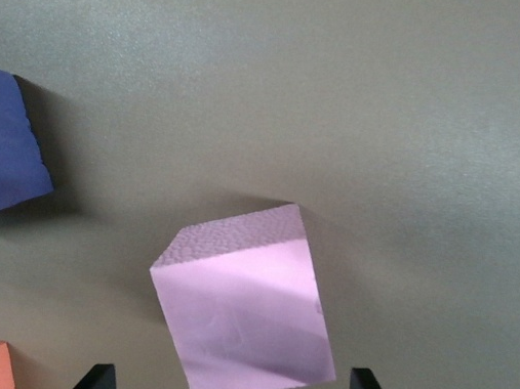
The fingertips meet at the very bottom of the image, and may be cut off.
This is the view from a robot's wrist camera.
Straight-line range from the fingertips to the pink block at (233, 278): 4.9 cm.
